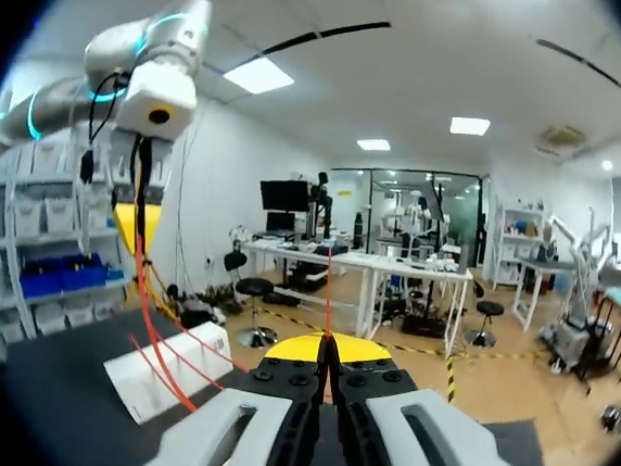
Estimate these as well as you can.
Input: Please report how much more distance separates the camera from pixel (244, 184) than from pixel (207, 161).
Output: 0.67 meters
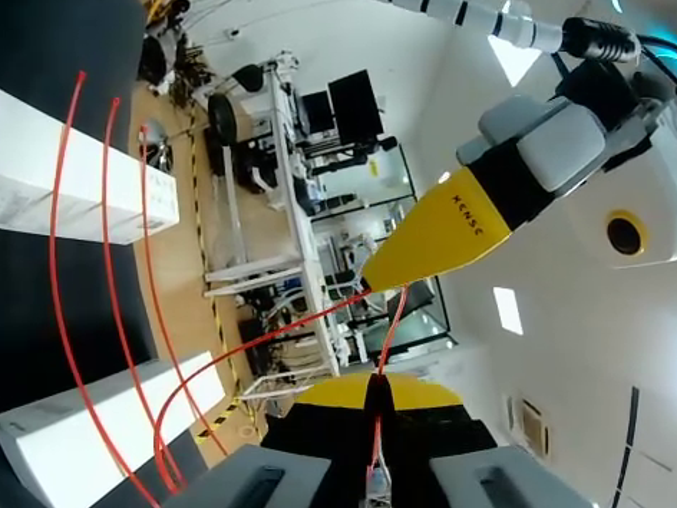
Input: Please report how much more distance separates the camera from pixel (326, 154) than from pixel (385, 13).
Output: 0.89 meters
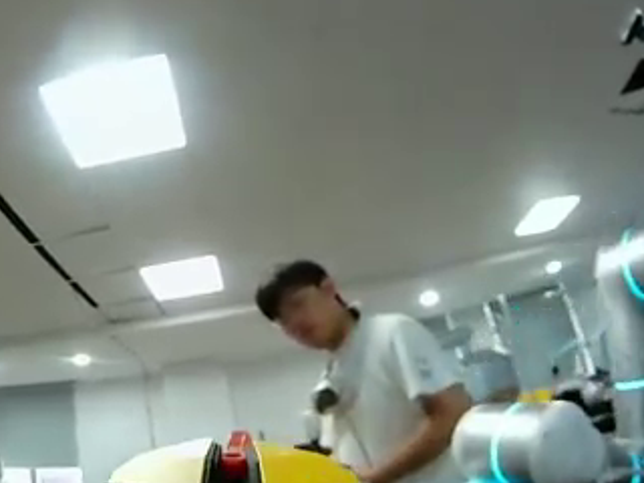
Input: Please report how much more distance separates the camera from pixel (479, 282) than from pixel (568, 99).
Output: 2.43 meters
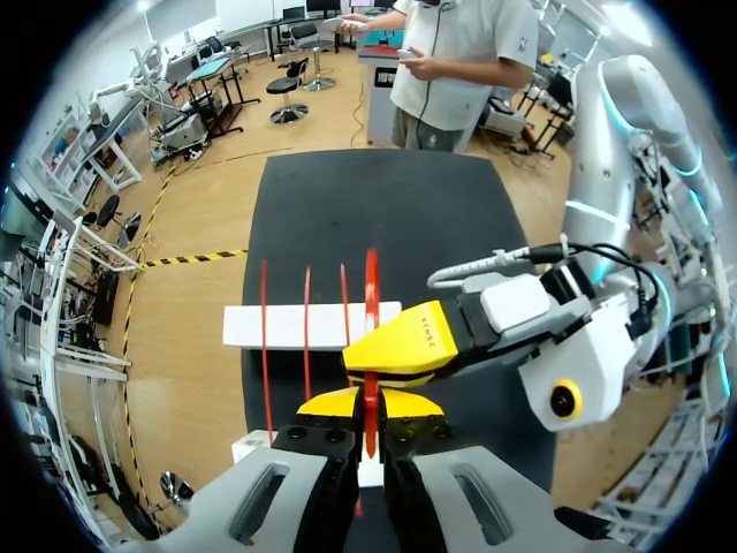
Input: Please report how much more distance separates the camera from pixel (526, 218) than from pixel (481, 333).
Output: 1.50 meters
